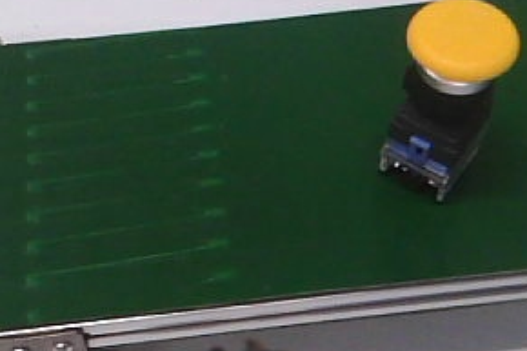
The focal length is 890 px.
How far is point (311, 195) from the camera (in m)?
0.36
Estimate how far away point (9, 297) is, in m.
0.34
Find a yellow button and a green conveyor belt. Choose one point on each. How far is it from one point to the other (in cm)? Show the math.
Yellow button: pixel (462, 39), depth ≈ 30.7 cm
Green conveyor belt: pixel (68, 180), depth ≈ 36.9 cm
Difference in the image plane ≈ 15.4 cm
Depth difference = 36.9 - 30.7 = 6.2 cm
Straight-line distance = √(difference in the image plane² + depth difference²) = √(15.4² + 6.2²) = 16.6 cm
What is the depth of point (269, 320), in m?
0.34
